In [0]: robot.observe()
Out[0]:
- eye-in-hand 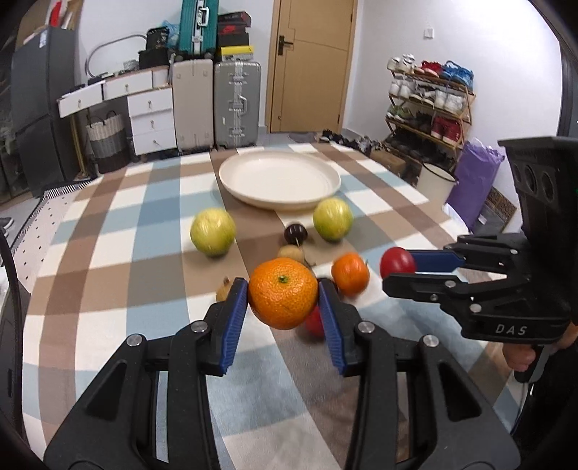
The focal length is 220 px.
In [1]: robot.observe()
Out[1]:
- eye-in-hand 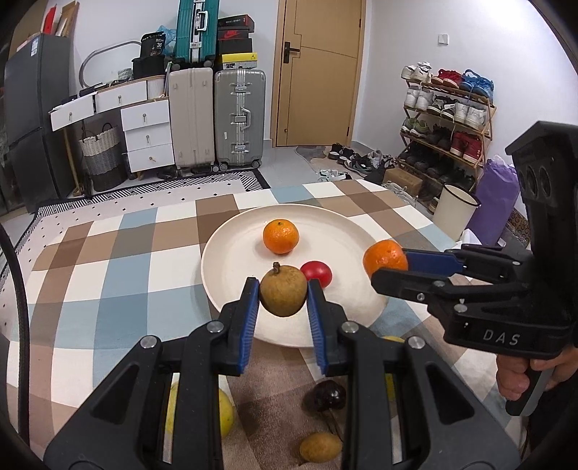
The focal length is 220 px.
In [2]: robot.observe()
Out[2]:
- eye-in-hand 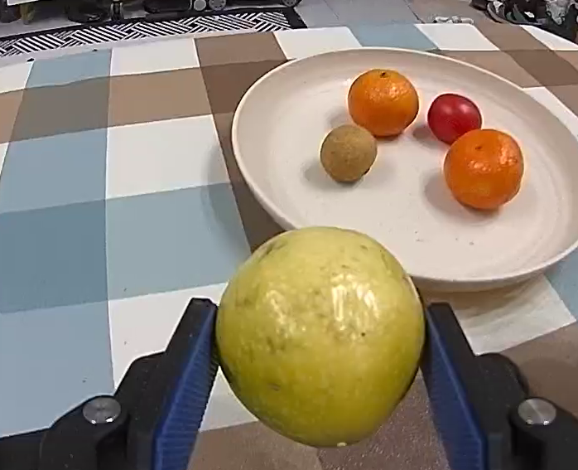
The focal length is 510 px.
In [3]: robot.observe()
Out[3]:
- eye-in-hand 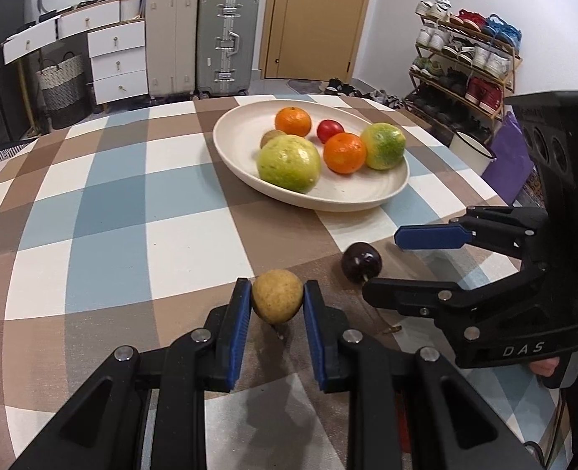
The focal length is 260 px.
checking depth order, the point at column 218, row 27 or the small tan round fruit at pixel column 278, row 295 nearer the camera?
small tan round fruit at pixel column 278, row 295
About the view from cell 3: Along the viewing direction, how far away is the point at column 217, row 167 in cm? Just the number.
22.7
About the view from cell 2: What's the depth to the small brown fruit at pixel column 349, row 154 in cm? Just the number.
24.6
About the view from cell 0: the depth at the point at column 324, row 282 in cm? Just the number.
11.7
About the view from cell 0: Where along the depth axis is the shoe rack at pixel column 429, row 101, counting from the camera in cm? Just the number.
106.4
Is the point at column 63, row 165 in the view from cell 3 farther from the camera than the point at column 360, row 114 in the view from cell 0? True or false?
False
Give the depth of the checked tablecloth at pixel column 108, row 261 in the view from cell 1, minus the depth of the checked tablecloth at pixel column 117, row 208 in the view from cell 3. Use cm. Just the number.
4.8
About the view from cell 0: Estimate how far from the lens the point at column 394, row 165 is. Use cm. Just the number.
137.5
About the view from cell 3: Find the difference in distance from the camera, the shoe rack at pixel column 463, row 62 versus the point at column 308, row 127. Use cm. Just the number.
66.5
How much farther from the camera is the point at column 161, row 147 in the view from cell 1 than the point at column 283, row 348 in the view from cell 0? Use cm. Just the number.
113.8
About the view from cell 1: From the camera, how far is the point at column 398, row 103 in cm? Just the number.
160.7
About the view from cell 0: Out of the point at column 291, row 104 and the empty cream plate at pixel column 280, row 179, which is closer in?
empty cream plate at pixel column 280, row 179
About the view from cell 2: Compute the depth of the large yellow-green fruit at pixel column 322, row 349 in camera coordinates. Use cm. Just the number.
9.7
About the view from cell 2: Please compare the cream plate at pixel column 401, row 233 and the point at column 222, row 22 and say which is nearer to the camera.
cream plate at pixel column 401, row 233
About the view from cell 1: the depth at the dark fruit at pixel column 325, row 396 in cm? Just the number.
11.8
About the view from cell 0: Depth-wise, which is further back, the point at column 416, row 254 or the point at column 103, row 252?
point at column 103, row 252
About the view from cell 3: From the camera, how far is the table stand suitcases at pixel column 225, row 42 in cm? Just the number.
112.5
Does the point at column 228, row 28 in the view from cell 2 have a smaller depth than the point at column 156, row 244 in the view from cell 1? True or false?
False
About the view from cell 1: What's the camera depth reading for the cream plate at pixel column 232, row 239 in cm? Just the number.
25.7
